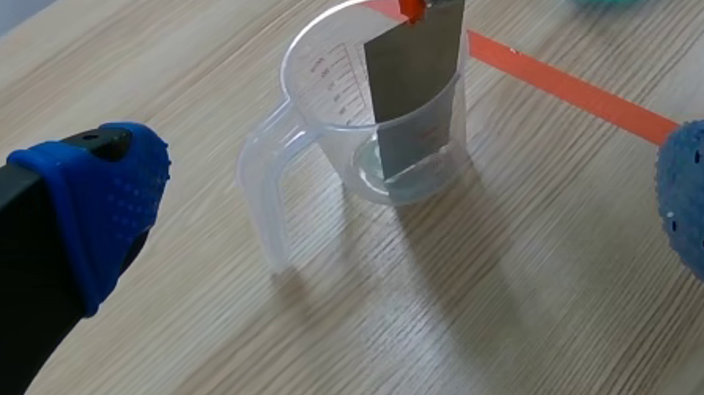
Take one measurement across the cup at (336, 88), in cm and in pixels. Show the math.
Actual size ~ 11.0 cm
Edge pixels: (305, 26), (395, 203)
Apparent size = sqrt((395 - 305)**2 + (203 - 26)**2) = 199 px
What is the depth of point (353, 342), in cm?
30.5
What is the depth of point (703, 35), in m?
0.383
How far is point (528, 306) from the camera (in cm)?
29.8
